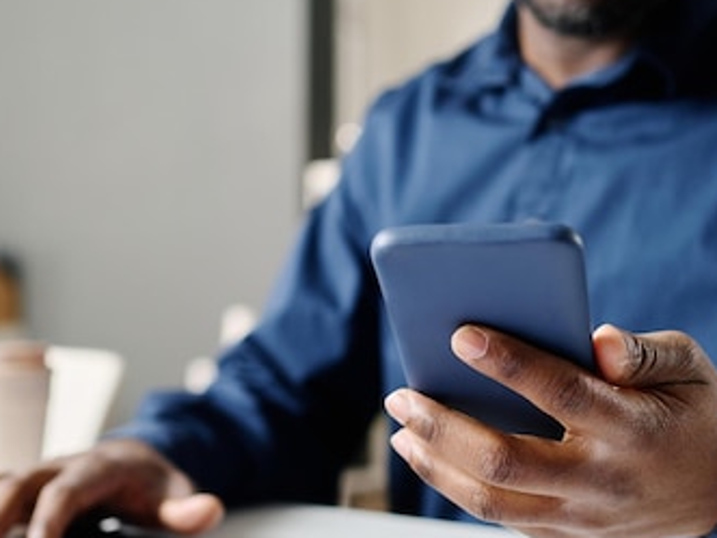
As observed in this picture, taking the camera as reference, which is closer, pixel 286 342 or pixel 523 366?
pixel 523 366

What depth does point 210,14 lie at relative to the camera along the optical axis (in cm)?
363

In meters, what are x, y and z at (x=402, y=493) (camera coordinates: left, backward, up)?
(-0.04, -1.30, -0.21)

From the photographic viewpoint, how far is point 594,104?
123cm

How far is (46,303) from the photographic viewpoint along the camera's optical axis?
4095 millimetres

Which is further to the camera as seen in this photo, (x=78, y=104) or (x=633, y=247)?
(x=78, y=104)

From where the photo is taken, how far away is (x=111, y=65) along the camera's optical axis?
3.92 metres

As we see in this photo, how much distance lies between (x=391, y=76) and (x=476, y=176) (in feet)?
7.13

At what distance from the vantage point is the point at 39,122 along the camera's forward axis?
13.5 ft

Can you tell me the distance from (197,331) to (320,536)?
266 centimetres

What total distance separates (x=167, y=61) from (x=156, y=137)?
21 centimetres

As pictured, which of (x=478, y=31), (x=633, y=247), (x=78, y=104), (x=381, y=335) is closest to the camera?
(x=633, y=247)

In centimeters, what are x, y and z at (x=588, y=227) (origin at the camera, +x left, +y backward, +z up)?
(-20, -118, 3)

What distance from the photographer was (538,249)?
541 mm

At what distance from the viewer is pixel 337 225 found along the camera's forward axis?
1.39 metres

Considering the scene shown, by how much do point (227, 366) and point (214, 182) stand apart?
2339mm

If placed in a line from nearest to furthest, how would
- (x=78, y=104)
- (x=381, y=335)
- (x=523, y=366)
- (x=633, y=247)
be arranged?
(x=523, y=366)
(x=633, y=247)
(x=381, y=335)
(x=78, y=104)

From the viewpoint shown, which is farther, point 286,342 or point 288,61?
point 288,61

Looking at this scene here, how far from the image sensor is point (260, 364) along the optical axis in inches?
51.5

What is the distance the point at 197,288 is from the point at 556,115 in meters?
2.46

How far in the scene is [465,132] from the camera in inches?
51.6

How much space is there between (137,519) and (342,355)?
36 centimetres

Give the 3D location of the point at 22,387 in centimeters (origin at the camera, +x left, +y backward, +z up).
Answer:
(28, -113, -10)
